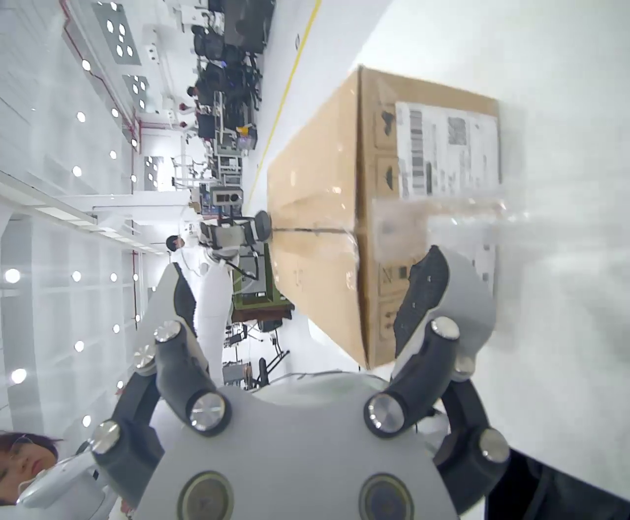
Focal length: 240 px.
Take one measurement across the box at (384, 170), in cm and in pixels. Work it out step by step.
True size: about 28.2 cm
Edges: (302, 312), (436, 84)
Size in pixels = sqrt((436 - 302)^2 + (312 - 84)^2) = 264 px
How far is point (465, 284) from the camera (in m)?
0.078
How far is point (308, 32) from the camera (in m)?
2.037
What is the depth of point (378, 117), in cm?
17.0
